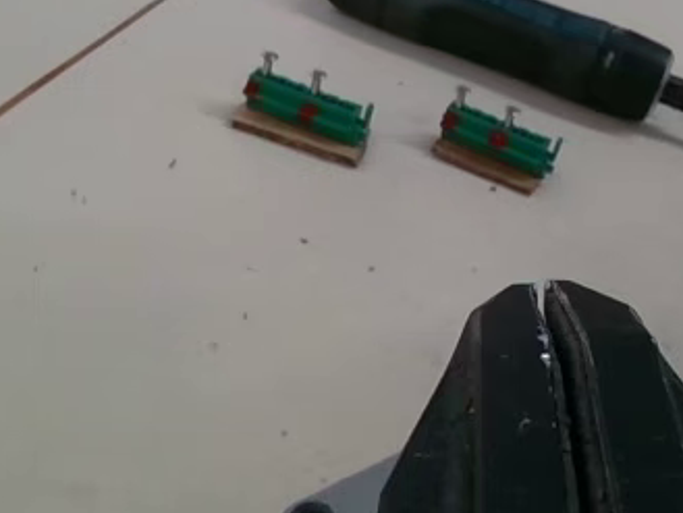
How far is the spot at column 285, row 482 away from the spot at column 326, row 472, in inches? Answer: 0.4 in
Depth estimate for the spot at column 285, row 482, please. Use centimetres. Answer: 19.9 cm
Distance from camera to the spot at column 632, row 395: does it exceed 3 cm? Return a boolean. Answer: true
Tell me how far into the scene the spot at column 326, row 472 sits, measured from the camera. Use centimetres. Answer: 20.3 cm
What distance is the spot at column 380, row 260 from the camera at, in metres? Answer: 0.265 m
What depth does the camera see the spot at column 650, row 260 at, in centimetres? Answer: 29.2 cm
